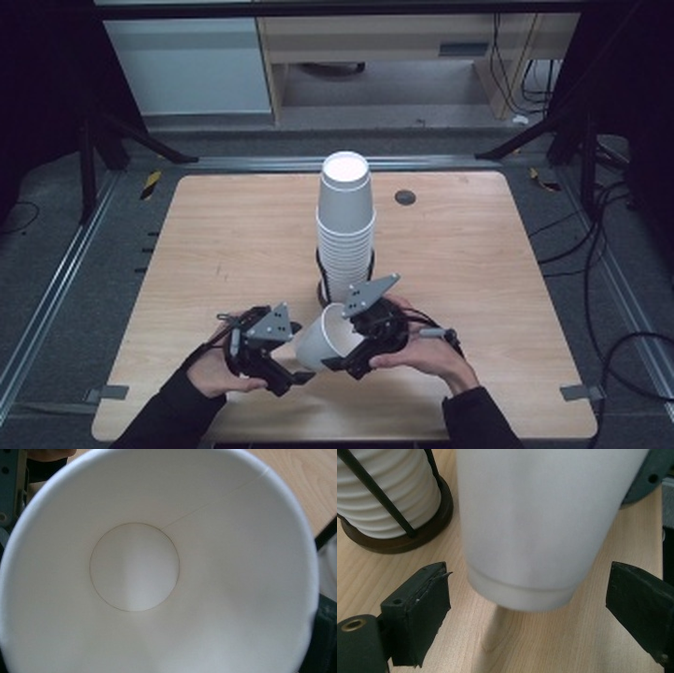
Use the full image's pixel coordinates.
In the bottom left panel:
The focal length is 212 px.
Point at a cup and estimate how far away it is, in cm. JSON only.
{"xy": [134, 567], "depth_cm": 12.9}
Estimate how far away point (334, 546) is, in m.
0.113
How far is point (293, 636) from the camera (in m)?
0.066
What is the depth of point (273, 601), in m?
0.071
